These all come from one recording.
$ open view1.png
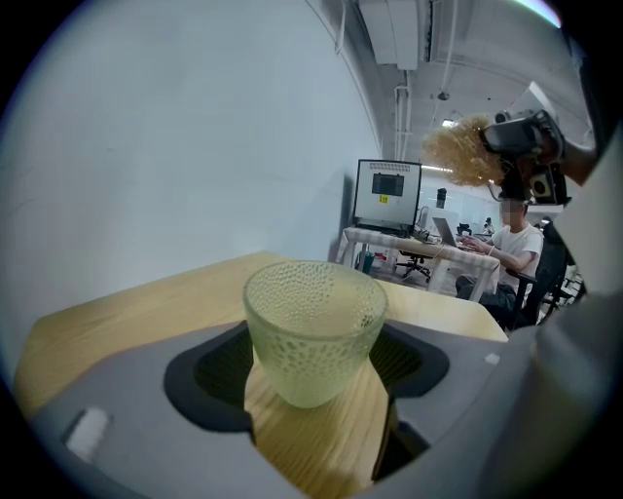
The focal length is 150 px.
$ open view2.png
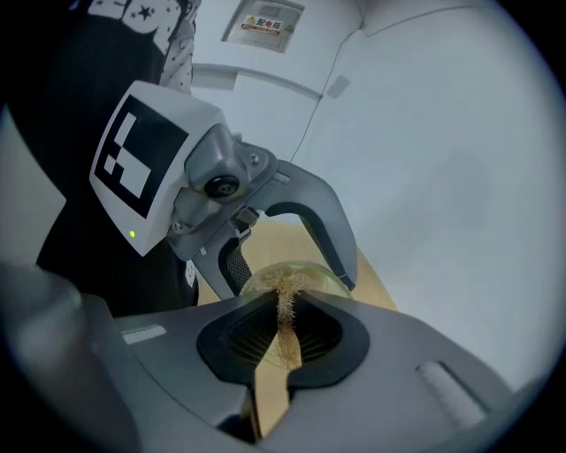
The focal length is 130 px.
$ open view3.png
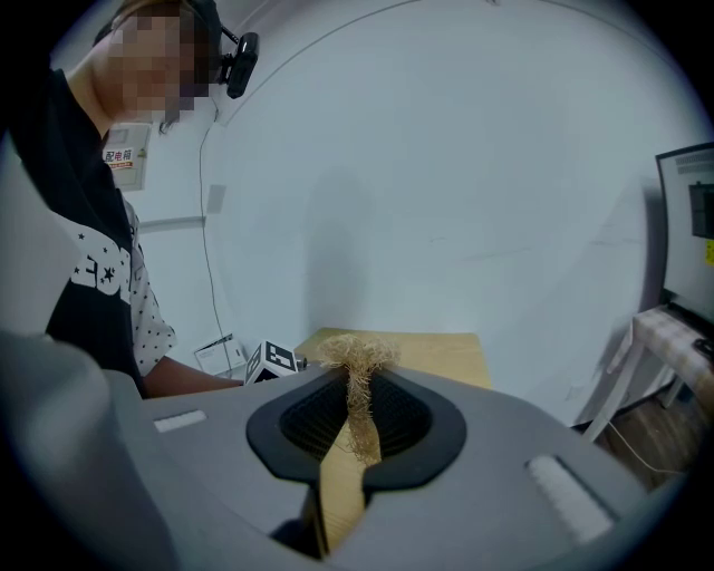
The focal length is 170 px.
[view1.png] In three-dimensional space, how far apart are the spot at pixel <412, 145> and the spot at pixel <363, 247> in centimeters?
323 cm

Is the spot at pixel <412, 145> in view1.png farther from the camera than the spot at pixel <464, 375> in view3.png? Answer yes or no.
yes

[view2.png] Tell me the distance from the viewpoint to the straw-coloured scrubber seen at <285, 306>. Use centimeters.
8 cm

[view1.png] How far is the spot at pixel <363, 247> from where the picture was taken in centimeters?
181 cm

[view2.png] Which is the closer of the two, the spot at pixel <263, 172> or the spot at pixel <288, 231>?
the spot at pixel <263, 172>

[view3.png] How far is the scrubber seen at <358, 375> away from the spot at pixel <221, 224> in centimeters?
131 cm

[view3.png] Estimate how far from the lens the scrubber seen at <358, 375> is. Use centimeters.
10 cm

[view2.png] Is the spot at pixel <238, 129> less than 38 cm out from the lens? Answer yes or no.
no

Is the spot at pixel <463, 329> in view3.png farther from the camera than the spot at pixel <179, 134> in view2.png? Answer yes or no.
yes

